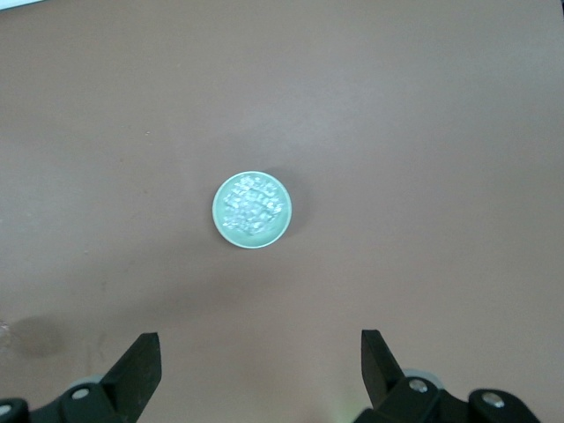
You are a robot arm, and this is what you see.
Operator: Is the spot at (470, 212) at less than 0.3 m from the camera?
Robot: no
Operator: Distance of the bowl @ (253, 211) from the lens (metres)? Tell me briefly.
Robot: The bowl @ (253, 211) is at a depth of 0.613 m.
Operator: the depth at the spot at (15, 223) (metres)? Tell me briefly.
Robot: The estimated depth of the spot at (15, 223) from the camera is 0.616 m.
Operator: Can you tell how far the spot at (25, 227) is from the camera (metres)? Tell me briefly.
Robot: The spot at (25, 227) has a depth from the camera of 0.618 m.
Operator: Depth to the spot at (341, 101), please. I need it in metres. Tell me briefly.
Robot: Looking through the camera, the spot at (341, 101) is about 0.624 m away.
